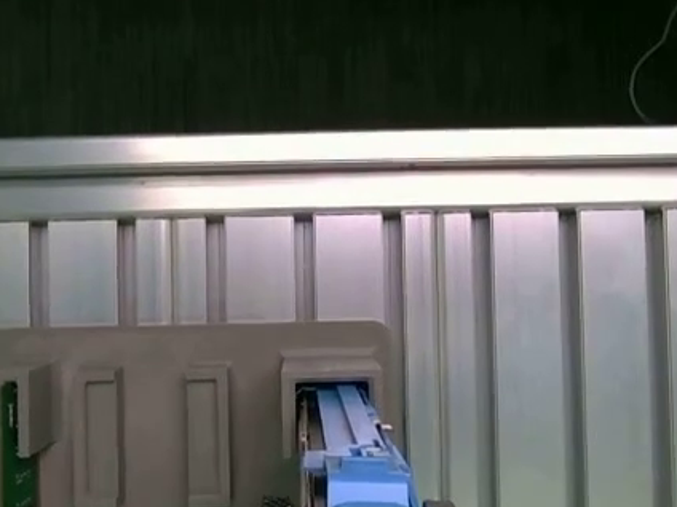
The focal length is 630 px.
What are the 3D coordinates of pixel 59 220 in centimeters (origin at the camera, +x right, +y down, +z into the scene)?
(-12.4, -1.5, 27.6)

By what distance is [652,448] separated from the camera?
288 millimetres

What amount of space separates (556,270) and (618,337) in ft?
0.136

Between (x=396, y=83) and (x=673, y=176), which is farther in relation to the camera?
(x=396, y=83)

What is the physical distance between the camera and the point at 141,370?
0.270m

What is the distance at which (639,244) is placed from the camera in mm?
289

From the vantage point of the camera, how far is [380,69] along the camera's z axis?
1.071 metres

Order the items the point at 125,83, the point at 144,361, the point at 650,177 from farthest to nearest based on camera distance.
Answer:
1. the point at 125,83
2. the point at 650,177
3. the point at 144,361

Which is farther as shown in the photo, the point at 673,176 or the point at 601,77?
the point at 601,77

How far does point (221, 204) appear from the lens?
0.280 metres

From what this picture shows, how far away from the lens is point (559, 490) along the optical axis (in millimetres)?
286

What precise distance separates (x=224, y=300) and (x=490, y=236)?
0.402 feet

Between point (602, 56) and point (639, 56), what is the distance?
65 millimetres

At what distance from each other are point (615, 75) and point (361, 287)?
988 mm

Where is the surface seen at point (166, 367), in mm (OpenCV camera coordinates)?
(-74, 49, 270)

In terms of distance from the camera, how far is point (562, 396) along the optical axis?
28.7 cm

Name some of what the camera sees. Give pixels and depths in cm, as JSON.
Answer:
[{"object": "disk", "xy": [356, 464], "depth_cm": 13.5}, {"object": "green board", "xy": [11, 495], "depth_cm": 24.8}]

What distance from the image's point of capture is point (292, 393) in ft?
0.792
